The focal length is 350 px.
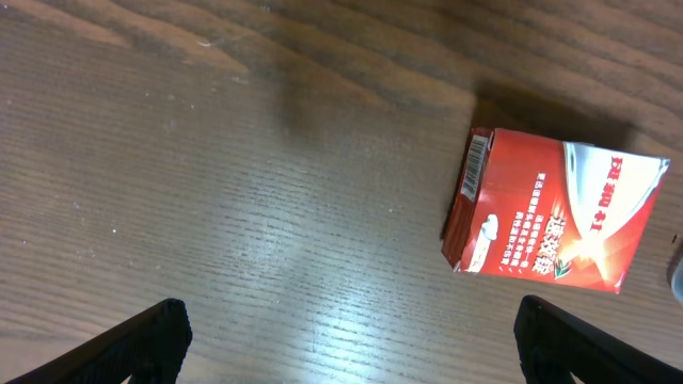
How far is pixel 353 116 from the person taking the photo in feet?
0.597

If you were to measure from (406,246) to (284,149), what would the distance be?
3.47 inches

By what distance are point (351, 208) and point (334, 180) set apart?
0.061ft

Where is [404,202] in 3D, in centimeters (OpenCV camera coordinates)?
(3.4, 0.5, 19.4)

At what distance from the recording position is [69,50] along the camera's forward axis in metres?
0.173

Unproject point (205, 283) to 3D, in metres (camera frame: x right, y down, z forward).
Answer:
(-0.083, 0.054, 0.207)

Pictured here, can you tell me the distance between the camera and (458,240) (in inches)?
6.86

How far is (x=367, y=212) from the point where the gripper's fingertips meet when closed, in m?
0.104

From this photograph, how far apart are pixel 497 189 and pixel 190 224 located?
16.4 centimetres

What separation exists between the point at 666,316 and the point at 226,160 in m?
0.281

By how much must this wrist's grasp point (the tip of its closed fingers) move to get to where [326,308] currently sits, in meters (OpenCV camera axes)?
(-0.010, 0.037, 0.116)

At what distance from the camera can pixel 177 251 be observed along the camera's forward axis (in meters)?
0.202

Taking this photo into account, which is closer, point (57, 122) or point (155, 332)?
point (155, 332)

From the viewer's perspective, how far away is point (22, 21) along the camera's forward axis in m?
0.170

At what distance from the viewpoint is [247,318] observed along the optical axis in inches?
8.39

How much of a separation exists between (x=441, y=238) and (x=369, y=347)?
0.084 m

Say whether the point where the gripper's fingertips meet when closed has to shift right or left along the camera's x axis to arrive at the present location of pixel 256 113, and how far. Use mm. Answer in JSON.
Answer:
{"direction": "left", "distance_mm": 45}

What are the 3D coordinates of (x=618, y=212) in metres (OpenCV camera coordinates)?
(0.128, 0.009, 0.161)

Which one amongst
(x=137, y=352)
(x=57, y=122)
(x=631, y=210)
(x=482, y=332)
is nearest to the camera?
(x=137, y=352)

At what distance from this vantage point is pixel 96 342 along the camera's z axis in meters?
0.067

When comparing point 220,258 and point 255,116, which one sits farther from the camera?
point 220,258

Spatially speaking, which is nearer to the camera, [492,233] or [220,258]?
[492,233]

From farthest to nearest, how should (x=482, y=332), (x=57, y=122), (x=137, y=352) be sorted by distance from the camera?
(x=482, y=332), (x=57, y=122), (x=137, y=352)

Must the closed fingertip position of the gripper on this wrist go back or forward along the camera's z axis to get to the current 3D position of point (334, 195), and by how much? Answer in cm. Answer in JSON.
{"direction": "forward", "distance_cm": 9.8}

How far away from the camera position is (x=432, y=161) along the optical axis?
0.188 metres

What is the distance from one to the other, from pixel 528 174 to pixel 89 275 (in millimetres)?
248

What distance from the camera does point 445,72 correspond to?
0.176m
